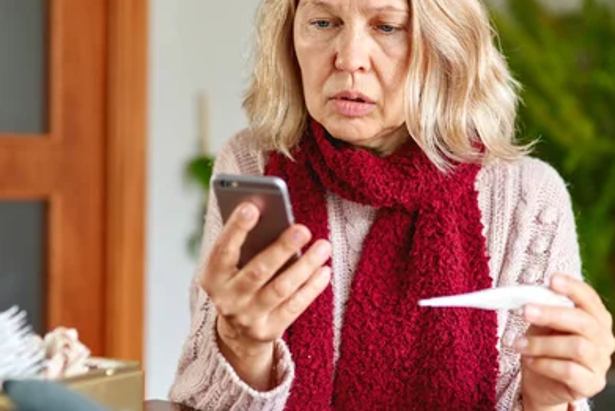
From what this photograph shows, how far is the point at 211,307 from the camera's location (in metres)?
1.68

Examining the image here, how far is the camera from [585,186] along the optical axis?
157 inches

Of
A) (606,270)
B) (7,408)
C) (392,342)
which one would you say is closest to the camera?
(7,408)

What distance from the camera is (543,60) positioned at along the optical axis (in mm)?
3957

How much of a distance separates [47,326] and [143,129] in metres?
0.58

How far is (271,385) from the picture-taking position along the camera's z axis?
1.57 metres

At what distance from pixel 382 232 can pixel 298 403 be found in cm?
29

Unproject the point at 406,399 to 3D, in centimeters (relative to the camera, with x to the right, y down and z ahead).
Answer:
(13, 26, 170)

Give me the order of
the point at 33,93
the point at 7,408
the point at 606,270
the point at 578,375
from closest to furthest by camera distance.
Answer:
the point at 7,408 → the point at 578,375 → the point at 33,93 → the point at 606,270

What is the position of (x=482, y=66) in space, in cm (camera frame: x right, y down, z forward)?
(25, -20, 180)

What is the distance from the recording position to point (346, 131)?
1.72m

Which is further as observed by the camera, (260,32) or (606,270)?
(606,270)

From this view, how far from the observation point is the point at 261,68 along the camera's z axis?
1.89m

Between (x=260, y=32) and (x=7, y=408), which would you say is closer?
(x=7, y=408)

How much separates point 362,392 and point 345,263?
20 centimetres

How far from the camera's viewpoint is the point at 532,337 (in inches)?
55.7

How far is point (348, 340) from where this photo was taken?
1.73 meters

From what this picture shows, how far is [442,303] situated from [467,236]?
1.30 feet

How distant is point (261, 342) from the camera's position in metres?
1.53

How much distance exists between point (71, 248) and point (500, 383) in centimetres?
186

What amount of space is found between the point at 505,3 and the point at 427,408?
3020 millimetres

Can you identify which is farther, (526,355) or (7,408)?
(526,355)

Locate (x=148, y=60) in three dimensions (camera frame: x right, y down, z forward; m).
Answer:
(-0.43, -0.39, 3.44)
